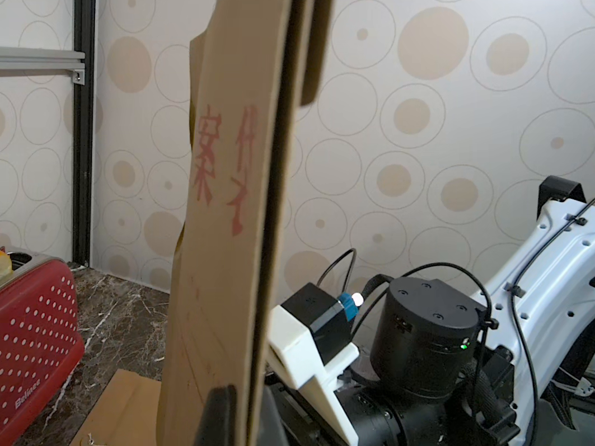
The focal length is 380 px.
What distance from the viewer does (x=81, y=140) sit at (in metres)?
0.759

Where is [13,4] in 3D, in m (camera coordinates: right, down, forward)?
(-0.477, -0.344, 0.539)

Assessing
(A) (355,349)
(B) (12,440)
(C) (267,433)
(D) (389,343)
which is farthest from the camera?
(B) (12,440)

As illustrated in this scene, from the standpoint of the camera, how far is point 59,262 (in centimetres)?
49.4

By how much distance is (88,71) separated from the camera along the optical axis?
0.717 m

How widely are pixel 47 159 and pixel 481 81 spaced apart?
81.7 centimetres

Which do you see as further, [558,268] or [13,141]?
[13,141]

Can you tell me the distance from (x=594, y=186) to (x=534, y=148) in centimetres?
10.7

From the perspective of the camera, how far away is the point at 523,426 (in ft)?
1.520

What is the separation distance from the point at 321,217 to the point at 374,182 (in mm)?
120

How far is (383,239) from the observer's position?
30.35 inches

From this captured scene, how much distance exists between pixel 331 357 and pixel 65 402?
19.21 inches

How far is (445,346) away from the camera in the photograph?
0.266 meters

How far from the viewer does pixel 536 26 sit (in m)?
0.626

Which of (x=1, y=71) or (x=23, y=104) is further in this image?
(x=23, y=104)

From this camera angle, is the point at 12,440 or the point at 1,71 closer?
the point at 12,440

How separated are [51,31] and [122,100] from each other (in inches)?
6.96

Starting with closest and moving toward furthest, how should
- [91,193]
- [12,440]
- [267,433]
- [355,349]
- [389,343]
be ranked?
[267,433] < [355,349] < [389,343] < [12,440] < [91,193]

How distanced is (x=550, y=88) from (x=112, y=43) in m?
0.794

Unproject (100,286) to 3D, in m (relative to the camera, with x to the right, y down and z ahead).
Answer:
(-0.425, 0.127, 0.760)

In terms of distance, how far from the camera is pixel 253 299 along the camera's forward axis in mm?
75

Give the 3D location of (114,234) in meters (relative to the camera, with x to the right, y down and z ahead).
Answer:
(-0.446, 0.027, 0.856)

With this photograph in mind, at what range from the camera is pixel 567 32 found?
0.624m
